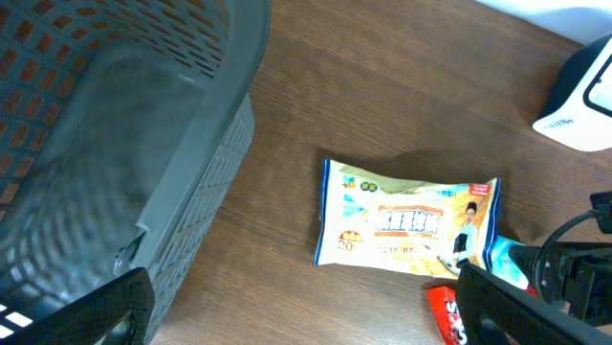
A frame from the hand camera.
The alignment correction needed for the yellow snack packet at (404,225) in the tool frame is 12.3 centimetres to the right and 15.9 centimetres down.
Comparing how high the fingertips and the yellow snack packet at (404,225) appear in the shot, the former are lower.
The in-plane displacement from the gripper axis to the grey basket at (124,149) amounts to 23.7 centimetres to the left and 7.5 centimetres down.
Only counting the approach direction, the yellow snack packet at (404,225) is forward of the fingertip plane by 25.2 centimetres.
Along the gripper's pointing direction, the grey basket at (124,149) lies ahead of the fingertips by 30.2 centimetres.
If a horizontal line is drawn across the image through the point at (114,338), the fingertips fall above it.
